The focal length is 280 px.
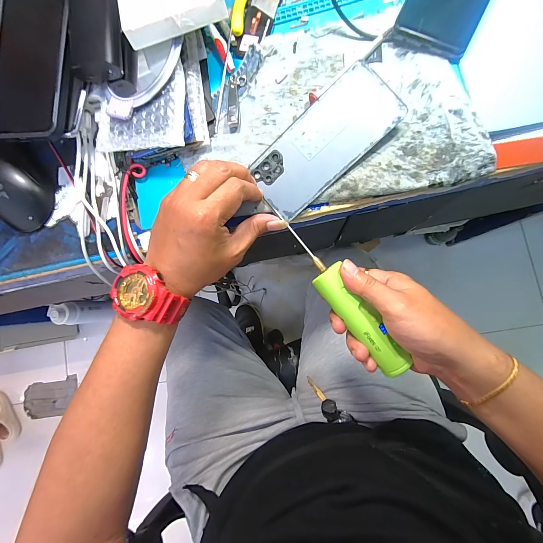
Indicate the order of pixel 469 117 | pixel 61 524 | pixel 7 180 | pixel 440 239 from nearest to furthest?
pixel 61 524 → pixel 469 117 → pixel 7 180 → pixel 440 239

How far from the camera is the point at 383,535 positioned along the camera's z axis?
25.1 centimetres

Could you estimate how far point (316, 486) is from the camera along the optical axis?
0.303m

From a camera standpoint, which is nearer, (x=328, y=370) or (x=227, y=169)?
(x=227, y=169)

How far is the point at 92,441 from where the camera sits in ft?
0.766

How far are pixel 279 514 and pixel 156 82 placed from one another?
0.453m

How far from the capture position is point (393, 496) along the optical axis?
0.286 meters

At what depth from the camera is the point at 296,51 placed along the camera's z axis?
0.978 feet

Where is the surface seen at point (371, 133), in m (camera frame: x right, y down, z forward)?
(0.096, -0.132, 0.266)

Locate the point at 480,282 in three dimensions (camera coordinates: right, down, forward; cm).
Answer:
(85.7, 4.4, 114.6)

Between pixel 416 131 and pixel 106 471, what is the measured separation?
414mm

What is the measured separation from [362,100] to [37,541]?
45.4cm

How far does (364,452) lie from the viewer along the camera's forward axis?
1.144 ft

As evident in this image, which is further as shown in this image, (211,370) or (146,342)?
(211,370)

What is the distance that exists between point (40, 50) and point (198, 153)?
0.181m

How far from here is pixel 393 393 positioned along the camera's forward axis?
1.407 feet

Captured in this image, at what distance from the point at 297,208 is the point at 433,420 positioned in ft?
1.272

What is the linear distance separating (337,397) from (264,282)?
0.667 meters

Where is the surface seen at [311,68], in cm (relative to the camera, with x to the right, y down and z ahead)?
(4.3, -21.4, 29.5)

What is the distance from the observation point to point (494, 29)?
0.347 metres

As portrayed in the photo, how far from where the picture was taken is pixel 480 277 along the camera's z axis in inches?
44.92

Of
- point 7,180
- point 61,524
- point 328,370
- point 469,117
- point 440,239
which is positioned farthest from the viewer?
point 440,239

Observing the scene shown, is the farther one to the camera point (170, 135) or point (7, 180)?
point (7, 180)
